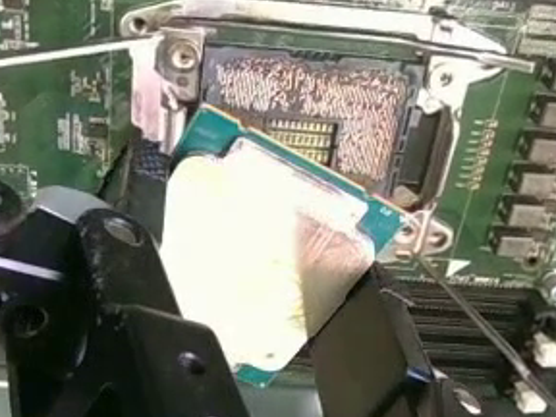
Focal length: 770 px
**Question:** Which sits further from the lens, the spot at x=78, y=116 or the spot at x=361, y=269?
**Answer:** The spot at x=78, y=116.

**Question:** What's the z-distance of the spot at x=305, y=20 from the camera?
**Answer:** 205 mm.

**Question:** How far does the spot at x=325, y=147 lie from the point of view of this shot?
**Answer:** 223 mm.

